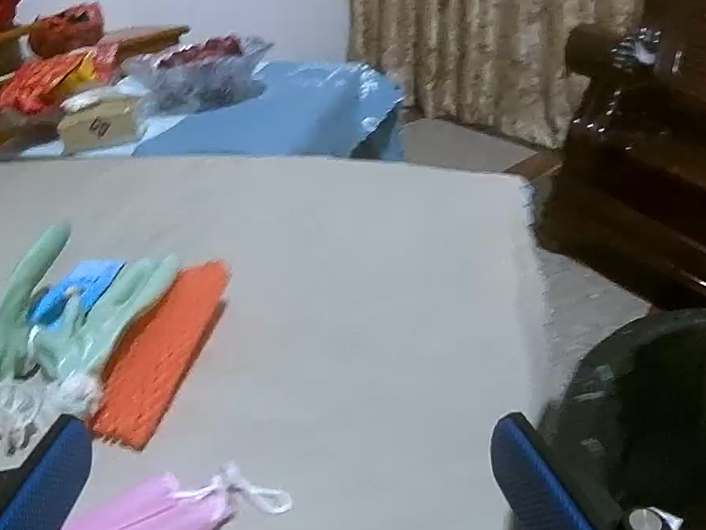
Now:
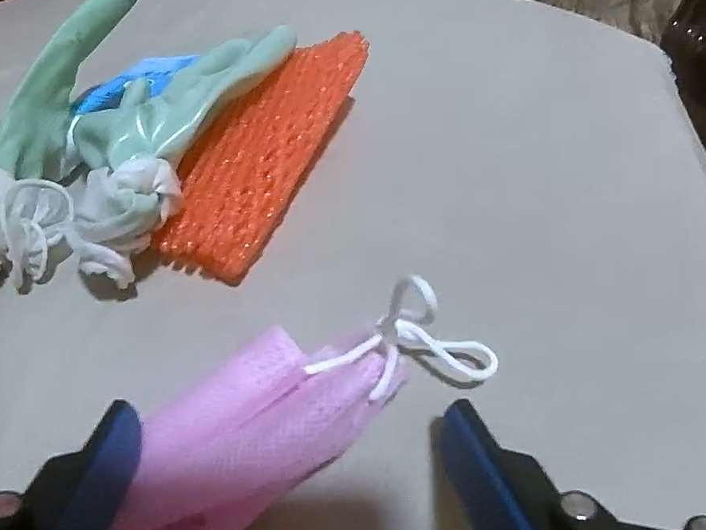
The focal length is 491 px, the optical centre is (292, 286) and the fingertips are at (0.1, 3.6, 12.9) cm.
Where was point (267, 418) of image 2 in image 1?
[153, 526]
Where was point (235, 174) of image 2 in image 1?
[138, 378]
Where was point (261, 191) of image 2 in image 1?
[153, 391]
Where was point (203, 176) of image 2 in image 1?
[119, 378]
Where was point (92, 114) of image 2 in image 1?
[45, 327]
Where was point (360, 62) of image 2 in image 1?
[224, 282]
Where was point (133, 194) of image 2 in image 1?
[73, 401]
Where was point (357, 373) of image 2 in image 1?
[206, 504]
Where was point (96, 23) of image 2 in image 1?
[42, 261]
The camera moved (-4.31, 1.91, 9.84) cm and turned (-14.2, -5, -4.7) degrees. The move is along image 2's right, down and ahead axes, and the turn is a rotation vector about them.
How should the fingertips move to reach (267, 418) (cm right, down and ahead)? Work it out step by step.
In image 1: (153, 526)
Lens distortion: too large to triangulate
Estimated depth: about 11.8 cm
Right of the camera = (x - centre x) * depth / focal length = (267 - 292) * 11.8 / 491 = -0.6 cm
Down from the camera = (y - centre y) * depth / focal length = (418 - 286) * 11.8 / 491 = 3.2 cm
Offset = (right, down, depth) - fingertips = (-0.6, 3.2, 11.8) - (0.1, 3.6, 12.9) = (-0.7, -0.4, -1.1) cm
Would the fingertips close on that exact spot? yes
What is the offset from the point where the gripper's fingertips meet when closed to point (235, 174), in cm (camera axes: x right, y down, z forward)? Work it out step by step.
In image 1: (138, 378)
Lens distortion: too large to triangulate
Estimated depth: about 17.0 cm
Right of the camera = (x - centre x) * depth / focal length = (235 - 292) * 17.0 / 491 = -2.0 cm
Down from the camera = (y - centre y) * depth / focal length = (174 - 286) * 17.0 / 491 = -3.9 cm
Offset = (right, down, depth) - fingertips = (-2.0, -3.9, 17.0) - (0.1, 3.6, 12.9) = (-2.1, -7.5, 4.1) cm
Would the fingertips close on that exact spot? no
